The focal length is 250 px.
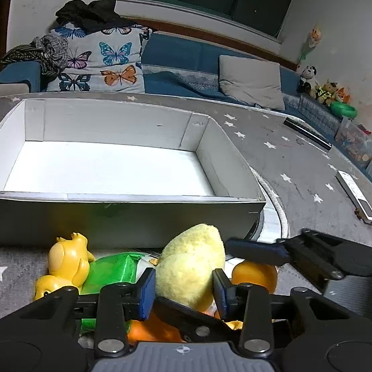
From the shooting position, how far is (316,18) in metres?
2.068

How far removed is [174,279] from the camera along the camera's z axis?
0.475 feet

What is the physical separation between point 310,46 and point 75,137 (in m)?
2.853

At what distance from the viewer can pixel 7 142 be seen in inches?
9.60

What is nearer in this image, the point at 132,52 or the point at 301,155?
the point at 301,155

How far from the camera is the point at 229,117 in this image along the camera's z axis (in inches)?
23.36

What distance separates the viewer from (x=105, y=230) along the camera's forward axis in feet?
0.679

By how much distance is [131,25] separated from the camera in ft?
4.607

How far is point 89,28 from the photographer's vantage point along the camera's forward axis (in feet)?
4.157

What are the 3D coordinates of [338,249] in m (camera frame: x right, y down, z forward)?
(0.115, 0.045, 0.158)

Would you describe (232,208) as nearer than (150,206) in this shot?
No

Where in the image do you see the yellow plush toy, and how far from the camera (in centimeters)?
(191, 267), 14.8 centimeters

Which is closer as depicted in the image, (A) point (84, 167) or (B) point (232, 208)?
(B) point (232, 208)

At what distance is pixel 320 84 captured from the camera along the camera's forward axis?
2.207 metres

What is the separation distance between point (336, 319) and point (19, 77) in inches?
53.04

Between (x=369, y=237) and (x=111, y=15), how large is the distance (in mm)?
1787

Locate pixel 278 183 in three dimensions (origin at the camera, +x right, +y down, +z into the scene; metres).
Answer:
(0.160, -0.006, 0.414)

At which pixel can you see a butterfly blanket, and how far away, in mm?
(102,65), 1373 mm

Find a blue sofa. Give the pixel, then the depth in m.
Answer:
[182,62], 1.824 m

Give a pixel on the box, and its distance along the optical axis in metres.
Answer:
[116, 213], 0.193 metres

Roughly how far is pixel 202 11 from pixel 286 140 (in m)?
2.382
